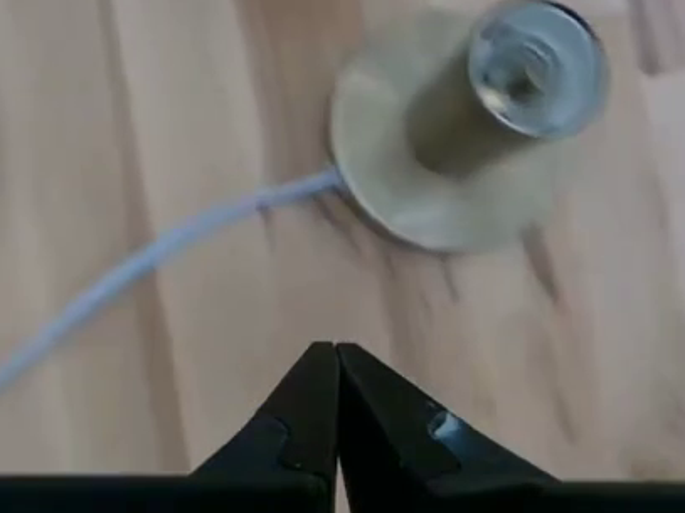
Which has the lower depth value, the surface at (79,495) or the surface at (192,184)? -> The surface at (79,495).
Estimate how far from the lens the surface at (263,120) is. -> About 8.7 inches.
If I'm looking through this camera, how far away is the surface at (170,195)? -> About 8.3 inches.
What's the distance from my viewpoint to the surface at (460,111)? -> About 6.8 inches.
